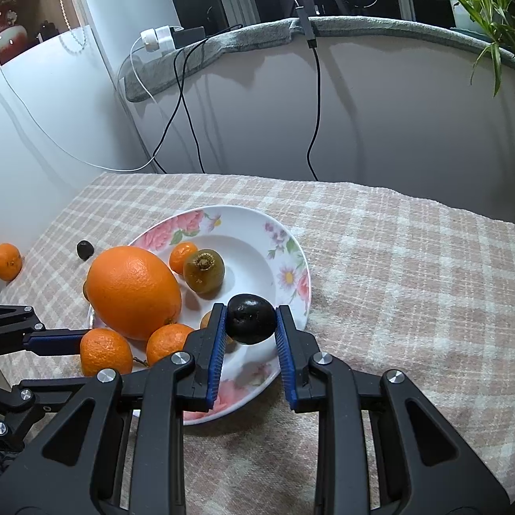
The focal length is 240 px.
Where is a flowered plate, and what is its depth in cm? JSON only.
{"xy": [264, 262], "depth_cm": 18.1}
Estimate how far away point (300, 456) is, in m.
0.100
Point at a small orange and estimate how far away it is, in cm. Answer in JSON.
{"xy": [167, 340], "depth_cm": 12.9}
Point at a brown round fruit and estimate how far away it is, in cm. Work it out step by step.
Pixel: (205, 265)
Opposite edges: (184, 279), (224, 263)
Apparent size = sqrt((224 - 184)^2 + (279 - 263)^2) = 43 px
Real size ≈ 3.3 cm
Depth = focal length * real size / apparent size = 240 * 3.3 / 43 = 18.4 cm
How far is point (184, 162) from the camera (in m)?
0.570
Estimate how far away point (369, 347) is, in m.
0.136
